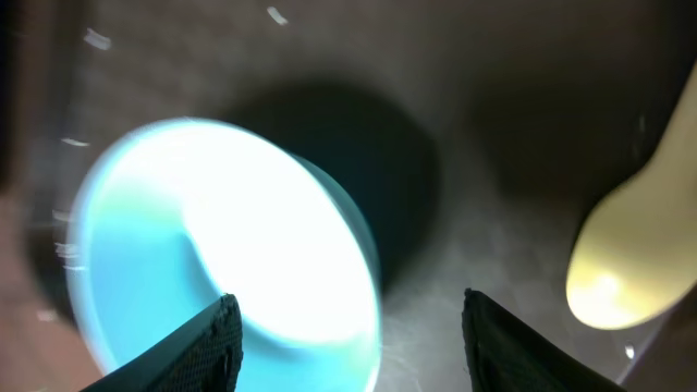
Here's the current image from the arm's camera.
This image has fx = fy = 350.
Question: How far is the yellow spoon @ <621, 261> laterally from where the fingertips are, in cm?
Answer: 9.1 cm to the right.

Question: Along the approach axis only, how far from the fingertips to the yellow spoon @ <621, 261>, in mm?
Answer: Roughly 25 mm.

